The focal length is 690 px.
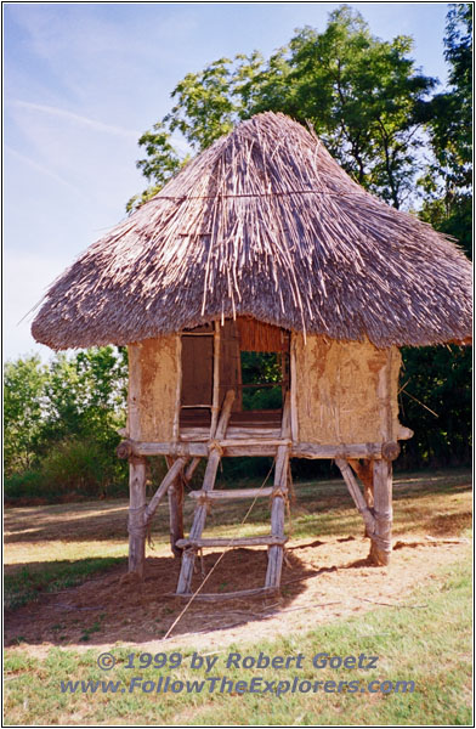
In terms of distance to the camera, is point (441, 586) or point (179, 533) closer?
point (441, 586)

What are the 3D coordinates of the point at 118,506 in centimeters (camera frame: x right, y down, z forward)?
(-290, 343, 1672)

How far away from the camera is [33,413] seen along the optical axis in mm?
22828

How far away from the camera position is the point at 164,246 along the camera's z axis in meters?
8.31

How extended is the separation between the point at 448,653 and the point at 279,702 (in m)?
1.37

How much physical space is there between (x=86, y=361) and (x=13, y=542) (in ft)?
33.4

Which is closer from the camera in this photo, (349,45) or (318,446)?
(318,446)

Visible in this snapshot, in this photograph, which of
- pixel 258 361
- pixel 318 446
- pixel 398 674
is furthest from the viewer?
pixel 258 361

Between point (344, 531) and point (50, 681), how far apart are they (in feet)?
20.6

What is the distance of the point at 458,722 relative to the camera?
4352 mm

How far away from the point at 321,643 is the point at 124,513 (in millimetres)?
10219

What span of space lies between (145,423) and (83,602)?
2216 millimetres

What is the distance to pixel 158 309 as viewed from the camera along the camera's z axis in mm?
7805

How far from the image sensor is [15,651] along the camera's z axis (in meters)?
6.27

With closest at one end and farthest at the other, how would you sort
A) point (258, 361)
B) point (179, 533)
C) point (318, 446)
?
1. point (318, 446)
2. point (179, 533)
3. point (258, 361)

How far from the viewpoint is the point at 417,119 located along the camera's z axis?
1898 cm

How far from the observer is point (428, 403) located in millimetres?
17516

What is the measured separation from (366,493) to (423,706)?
19.4 ft

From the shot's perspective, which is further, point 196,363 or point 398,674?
point 196,363

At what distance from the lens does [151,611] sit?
7164 millimetres

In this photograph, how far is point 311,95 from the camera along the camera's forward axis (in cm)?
1867

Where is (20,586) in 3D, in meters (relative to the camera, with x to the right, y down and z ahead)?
(-2.89, 2.94, 9.14)

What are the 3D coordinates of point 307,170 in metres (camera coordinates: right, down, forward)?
(0.94, -2.61, 9.30)
